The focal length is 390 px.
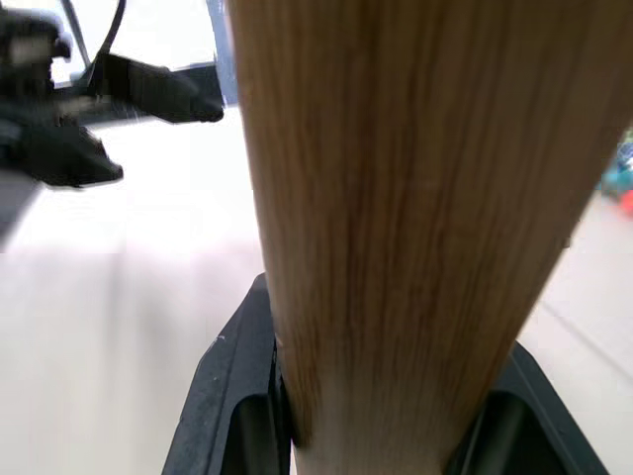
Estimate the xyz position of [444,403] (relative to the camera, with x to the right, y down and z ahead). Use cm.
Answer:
(2.0, 2.5, 5.8)

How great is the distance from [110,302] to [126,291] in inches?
0.55

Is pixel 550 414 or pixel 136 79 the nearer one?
pixel 550 414

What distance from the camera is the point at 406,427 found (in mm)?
60

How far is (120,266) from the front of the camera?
317 millimetres

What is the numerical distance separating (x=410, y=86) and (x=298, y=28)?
0.012 m

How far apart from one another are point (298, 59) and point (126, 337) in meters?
0.258

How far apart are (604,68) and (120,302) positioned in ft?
0.994

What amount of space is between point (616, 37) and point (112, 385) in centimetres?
25.4

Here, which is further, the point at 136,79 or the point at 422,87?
the point at 136,79

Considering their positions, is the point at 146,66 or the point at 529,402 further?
the point at 146,66

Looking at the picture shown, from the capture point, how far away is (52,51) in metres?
0.187

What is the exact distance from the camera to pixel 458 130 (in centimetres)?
3.8

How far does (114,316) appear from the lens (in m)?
0.269

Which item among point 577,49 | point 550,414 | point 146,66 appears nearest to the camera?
point 577,49

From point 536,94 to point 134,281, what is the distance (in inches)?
12.29

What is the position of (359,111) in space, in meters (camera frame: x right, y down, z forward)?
(0.005, -0.012, 0.038)

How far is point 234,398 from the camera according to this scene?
0.057 meters

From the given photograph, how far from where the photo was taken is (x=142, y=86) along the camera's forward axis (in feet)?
0.678

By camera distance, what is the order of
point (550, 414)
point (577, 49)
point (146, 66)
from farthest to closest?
point (146, 66) → point (550, 414) → point (577, 49)

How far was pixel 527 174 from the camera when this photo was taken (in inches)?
1.58

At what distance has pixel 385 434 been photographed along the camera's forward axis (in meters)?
0.061

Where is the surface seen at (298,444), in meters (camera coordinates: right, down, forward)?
(-0.002, 0.037, 0.069)
